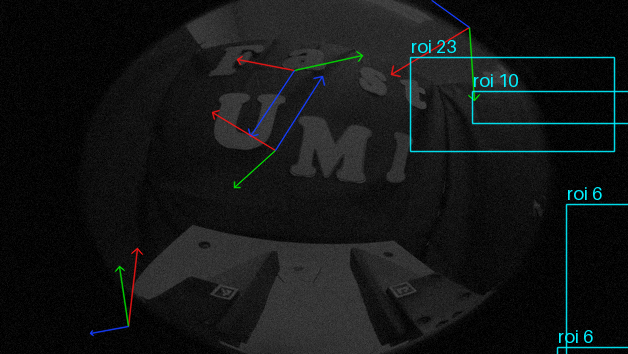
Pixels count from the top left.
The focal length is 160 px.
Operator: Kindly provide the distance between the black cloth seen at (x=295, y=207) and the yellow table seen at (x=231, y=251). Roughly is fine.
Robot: 38 cm
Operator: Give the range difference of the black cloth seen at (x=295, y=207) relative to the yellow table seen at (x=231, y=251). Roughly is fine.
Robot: 19 cm
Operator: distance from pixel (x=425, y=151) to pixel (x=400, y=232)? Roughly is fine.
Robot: 57 cm
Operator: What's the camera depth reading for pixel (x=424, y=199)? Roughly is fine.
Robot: 78 cm
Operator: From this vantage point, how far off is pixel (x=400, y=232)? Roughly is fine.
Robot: 79 cm
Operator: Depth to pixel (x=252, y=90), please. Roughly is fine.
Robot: 67 cm
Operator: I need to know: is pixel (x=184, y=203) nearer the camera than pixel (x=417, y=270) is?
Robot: no
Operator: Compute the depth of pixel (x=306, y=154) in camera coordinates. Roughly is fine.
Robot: 72 cm
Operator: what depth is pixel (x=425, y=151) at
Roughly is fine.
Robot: 77 cm
